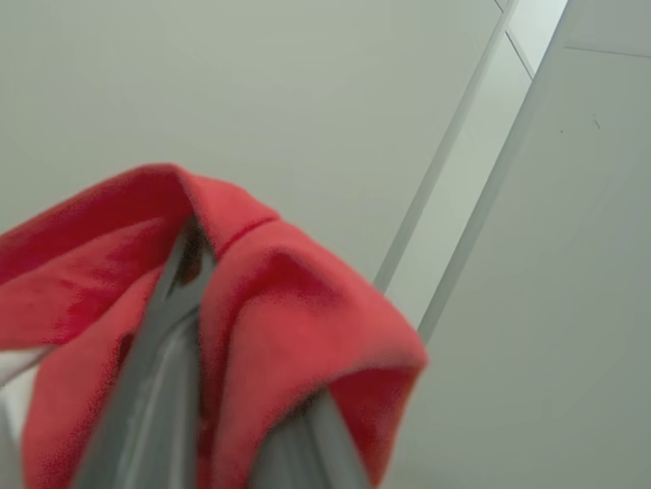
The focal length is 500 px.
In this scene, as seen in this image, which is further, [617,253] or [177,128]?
[617,253]

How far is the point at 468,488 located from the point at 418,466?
0.250ft

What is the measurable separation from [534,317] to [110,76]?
2.364 feet

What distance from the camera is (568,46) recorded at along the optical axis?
87.5cm

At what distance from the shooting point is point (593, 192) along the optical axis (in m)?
0.843

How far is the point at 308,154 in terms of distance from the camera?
34.15 inches

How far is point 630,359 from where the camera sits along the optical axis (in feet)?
2.606

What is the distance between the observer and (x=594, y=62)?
2.836ft

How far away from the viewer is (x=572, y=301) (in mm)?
833

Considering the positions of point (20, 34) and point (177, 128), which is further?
point (177, 128)

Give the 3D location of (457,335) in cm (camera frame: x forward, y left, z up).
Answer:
(86.7, -20.7, -14.6)

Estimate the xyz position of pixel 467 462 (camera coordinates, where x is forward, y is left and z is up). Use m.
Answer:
(0.836, -0.211, -0.333)

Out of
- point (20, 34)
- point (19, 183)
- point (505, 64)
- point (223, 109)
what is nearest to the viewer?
point (20, 34)

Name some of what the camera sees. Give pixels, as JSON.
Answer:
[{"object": "cloth", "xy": [290, 311]}]

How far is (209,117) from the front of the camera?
2.213ft

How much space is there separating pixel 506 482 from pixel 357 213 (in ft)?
1.674

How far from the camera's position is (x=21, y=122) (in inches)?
19.03

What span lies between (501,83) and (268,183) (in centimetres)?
59.7
